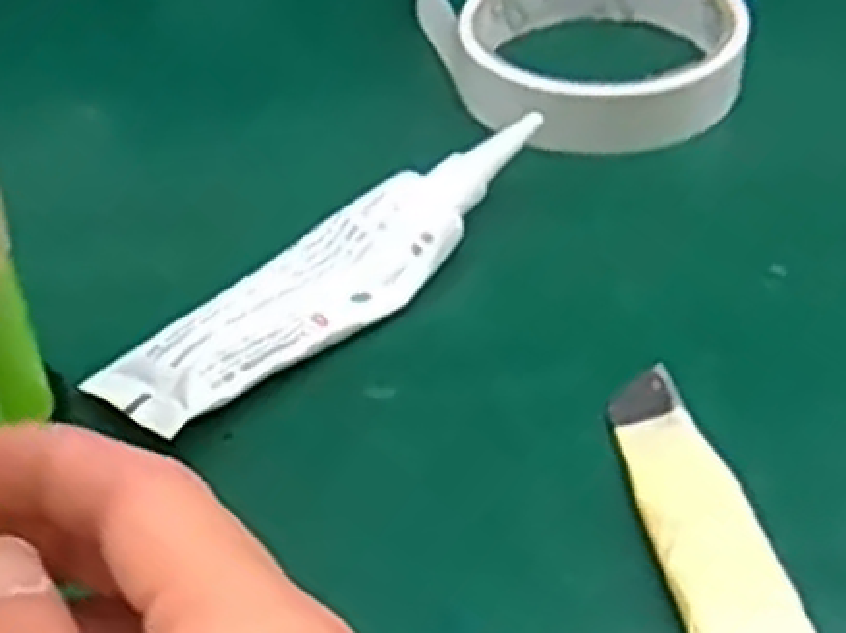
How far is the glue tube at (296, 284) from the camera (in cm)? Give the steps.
Edge pixels: (113, 409), (541, 124)
Real span ≈ 13.8 cm
Apparent span = √((541 - 113)² + (409 - 124)²) = 514 px
Focal length ≈ 1350 px
Depth = focal length · real span / apparent span = 1350 · 13.8 / 514 = 36.2 cm
